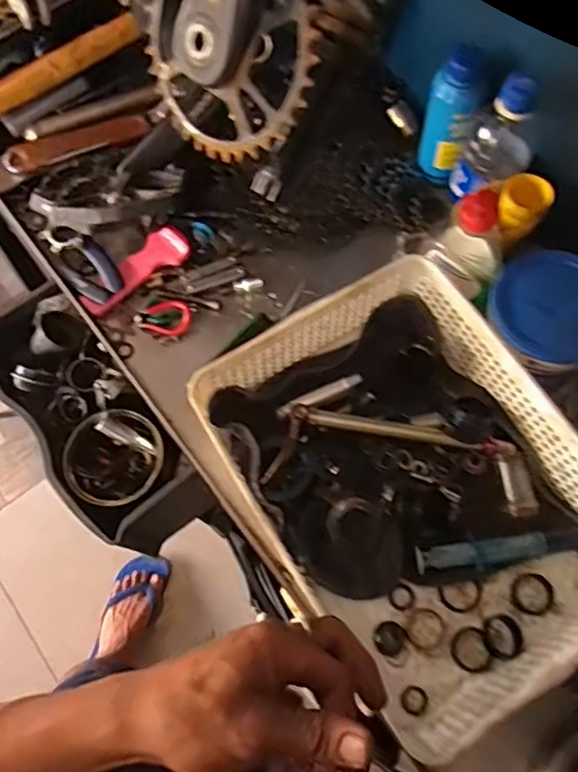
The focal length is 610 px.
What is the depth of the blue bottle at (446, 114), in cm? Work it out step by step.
Edges: (469, 46), (430, 179)
True span parallel to the image plane ≈ 13.3 cm
Span in the image = √((469 − 430)² + (179 − 46)²) = 139 px
Depth = focal length × true span / span in the image = 610 × 13.3 / 139 = 58.4 cm
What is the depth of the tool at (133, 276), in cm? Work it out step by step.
Edges: (81, 304), (185, 236)
True span parallel to the image plane ≈ 12.3 cm
Span in the image = √((185 − 81)² + (304 − 236)²) = 124 px
Depth = focal length × true span / span in the image = 610 × 12.3 / 124 = 60.5 cm
